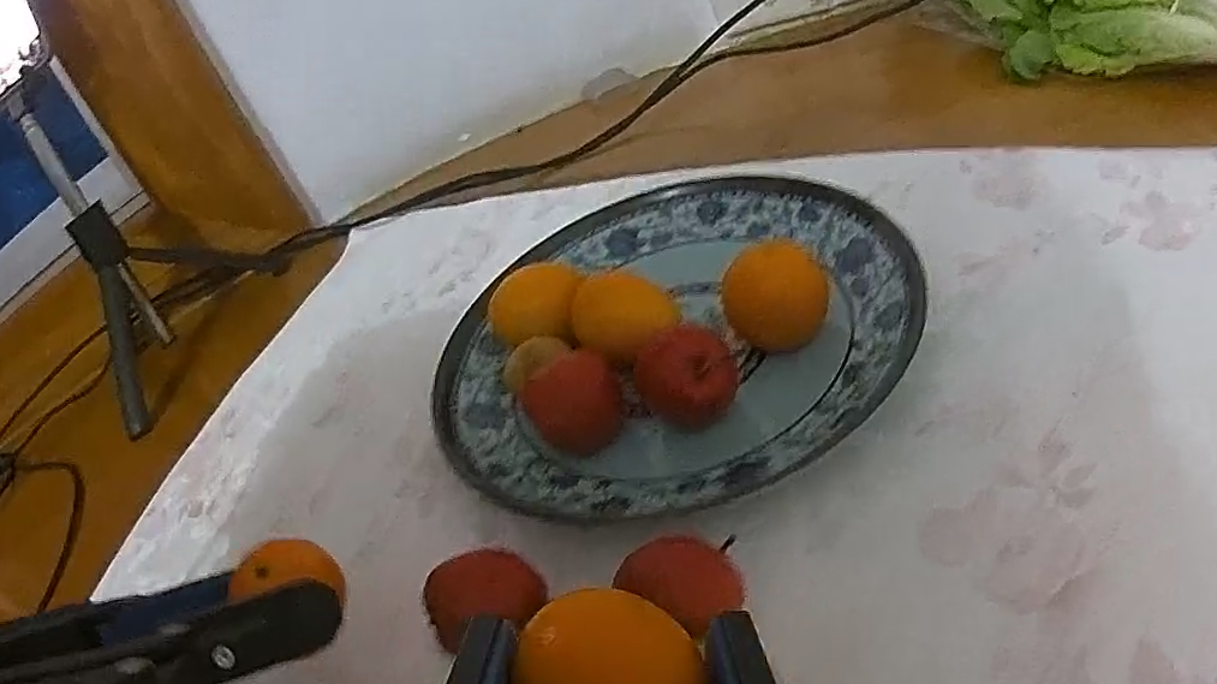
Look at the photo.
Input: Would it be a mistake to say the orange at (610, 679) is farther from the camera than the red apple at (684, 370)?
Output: yes
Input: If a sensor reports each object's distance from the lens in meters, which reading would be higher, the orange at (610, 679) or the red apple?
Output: the red apple
